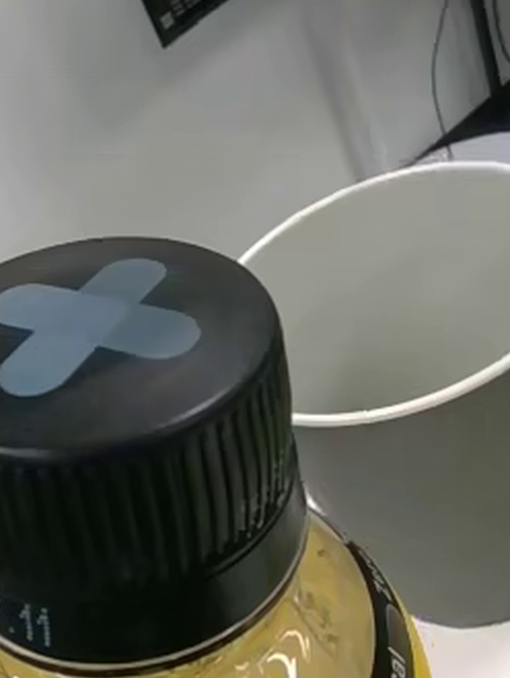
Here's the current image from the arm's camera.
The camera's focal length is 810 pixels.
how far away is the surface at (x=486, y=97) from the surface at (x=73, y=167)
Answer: It comes to 136cm.
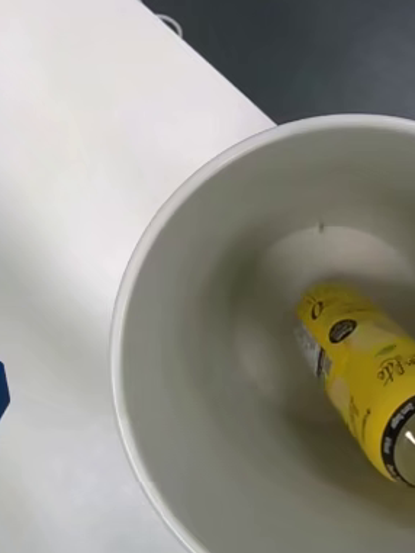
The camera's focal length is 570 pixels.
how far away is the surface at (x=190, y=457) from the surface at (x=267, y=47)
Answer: It comes to 112cm.
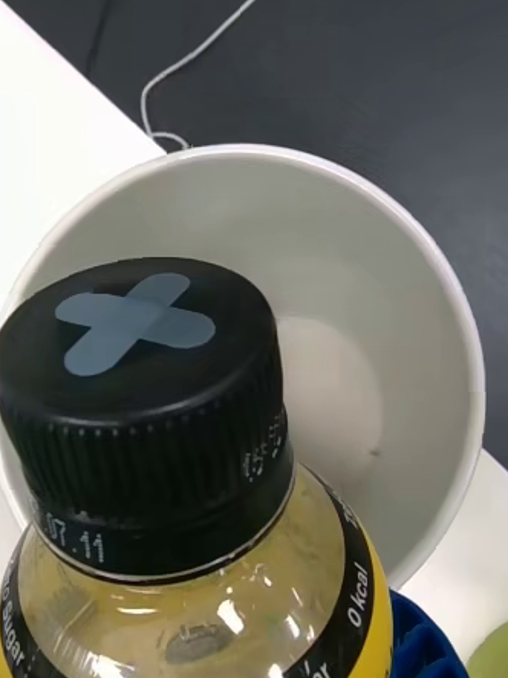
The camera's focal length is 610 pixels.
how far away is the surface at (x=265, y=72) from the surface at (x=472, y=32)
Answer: It comes to 42cm.
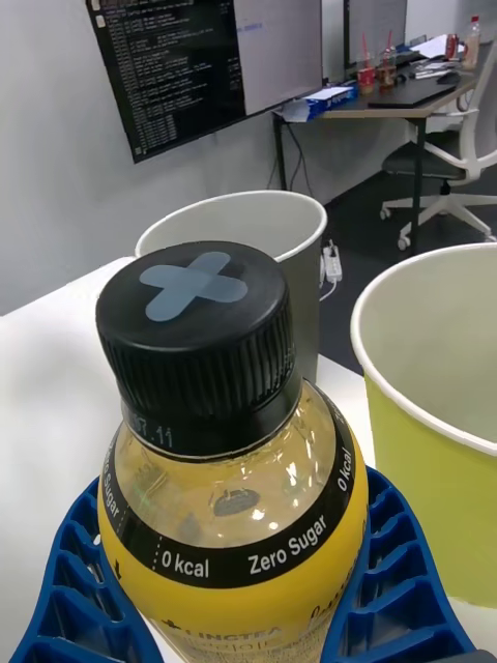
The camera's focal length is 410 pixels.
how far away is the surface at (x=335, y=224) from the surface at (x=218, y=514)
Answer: It comes to 274cm.
